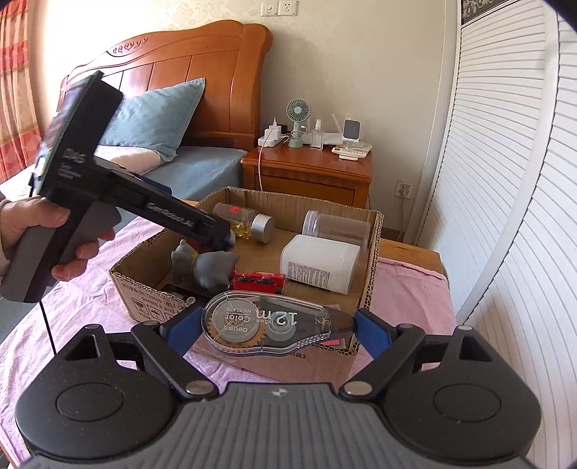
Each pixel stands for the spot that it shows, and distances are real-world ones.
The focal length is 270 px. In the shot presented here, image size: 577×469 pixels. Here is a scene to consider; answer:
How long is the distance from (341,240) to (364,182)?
0.595 meters

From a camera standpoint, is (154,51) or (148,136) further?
(154,51)

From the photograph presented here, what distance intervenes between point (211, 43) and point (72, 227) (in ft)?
4.121

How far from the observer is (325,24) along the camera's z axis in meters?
0.875

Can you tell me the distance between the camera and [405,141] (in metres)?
1.093

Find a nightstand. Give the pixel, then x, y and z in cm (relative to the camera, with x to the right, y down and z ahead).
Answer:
[306,173], at (9.1, -26.2, 91.9)

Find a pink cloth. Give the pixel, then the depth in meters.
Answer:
(411, 288), 0.339 meters

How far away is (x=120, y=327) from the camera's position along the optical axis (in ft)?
0.905

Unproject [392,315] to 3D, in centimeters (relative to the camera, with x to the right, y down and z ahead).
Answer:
(13.8, 8.4, 30.4)

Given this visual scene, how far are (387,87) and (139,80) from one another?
1277 mm

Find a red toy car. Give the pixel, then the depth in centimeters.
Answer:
(258, 281), 26.3 centimeters

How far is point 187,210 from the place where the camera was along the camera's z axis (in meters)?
0.189

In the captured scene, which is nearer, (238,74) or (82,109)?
(82,109)

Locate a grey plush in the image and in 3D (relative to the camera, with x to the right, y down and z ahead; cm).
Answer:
(203, 265), at (-8.5, 1.9, 28.7)

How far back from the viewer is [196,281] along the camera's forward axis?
287 millimetres

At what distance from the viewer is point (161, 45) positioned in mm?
1015

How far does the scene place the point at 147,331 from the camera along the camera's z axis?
8.3 cm

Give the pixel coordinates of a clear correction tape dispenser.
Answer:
[274, 326]

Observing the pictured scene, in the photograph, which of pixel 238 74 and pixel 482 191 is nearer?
pixel 482 191

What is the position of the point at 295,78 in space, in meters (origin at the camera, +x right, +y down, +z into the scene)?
(0.066, -0.778, 1.061)

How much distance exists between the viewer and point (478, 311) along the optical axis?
1.594ft

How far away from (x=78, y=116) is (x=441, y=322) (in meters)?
0.409
